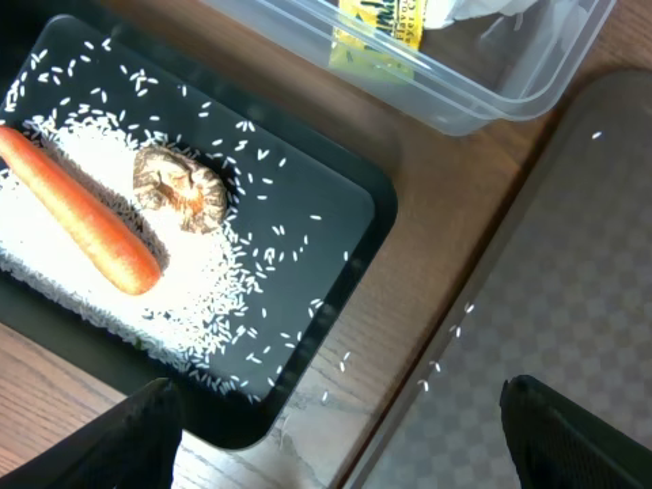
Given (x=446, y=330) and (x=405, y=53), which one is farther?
(x=446, y=330)

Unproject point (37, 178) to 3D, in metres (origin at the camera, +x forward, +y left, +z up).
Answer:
(0.272, 0.175, 0.040)

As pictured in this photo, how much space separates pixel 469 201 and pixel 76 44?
0.916ft

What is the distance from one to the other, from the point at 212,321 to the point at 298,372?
0.066 m

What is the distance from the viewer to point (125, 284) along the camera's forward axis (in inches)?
10.61

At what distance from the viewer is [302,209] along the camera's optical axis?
290 millimetres

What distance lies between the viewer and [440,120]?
10.68 inches

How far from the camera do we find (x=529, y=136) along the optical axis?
28.7 cm

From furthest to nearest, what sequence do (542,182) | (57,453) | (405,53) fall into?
1. (542,182)
2. (405,53)
3. (57,453)

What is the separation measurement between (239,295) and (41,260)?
134 mm

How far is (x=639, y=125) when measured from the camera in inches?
11.07

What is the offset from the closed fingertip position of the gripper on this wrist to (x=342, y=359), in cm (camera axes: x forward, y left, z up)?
(20.0, -0.9, -4.3)

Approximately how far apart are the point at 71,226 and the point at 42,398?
130 millimetres

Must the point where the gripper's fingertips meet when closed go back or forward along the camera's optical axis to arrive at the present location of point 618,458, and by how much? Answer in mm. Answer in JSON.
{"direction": "back", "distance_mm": 37}

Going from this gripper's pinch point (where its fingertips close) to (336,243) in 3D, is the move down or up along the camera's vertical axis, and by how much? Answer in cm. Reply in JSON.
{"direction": "up", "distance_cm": 3.4}

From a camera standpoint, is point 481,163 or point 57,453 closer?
point 57,453

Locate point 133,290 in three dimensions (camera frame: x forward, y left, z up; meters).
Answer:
(0.271, 0.116, -0.027)

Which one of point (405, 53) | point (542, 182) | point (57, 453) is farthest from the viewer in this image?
point (542, 182)

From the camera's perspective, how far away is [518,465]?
0.290ft

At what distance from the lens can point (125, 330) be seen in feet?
0.972

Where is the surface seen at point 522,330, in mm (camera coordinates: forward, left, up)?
(287, -130, -57)

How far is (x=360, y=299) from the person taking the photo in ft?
0.963

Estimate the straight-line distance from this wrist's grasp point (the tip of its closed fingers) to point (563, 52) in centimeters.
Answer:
19.0

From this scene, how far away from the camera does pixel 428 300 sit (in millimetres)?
292

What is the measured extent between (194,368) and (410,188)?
0.186 m

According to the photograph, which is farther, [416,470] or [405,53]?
[416,470]

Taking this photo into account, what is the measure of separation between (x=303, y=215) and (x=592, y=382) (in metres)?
0.222
